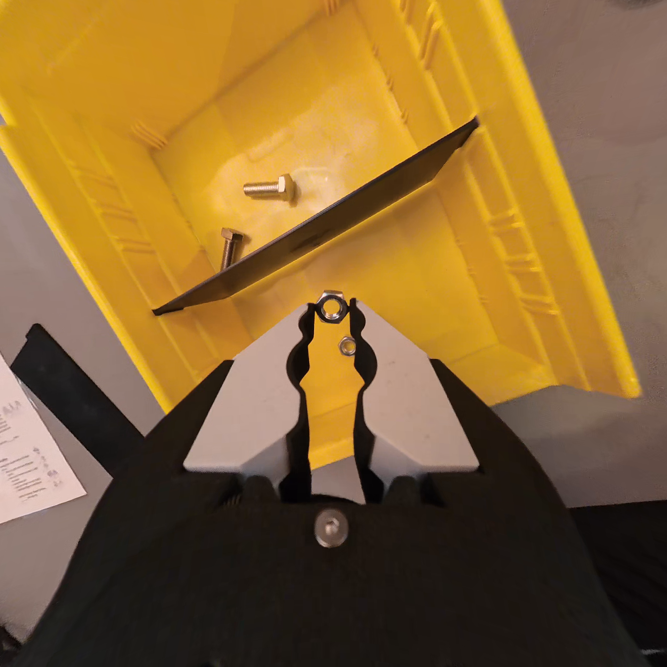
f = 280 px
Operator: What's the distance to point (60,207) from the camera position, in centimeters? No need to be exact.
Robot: About 15 centimeters
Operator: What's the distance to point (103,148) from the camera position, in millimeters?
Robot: About 186 millimeters
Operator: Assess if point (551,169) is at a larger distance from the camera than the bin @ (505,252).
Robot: Nope
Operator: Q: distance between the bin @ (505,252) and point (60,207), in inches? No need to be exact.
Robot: About 10 inches
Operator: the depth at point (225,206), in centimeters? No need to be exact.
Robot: About 23 centimeters
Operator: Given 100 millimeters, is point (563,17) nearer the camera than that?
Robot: Nope
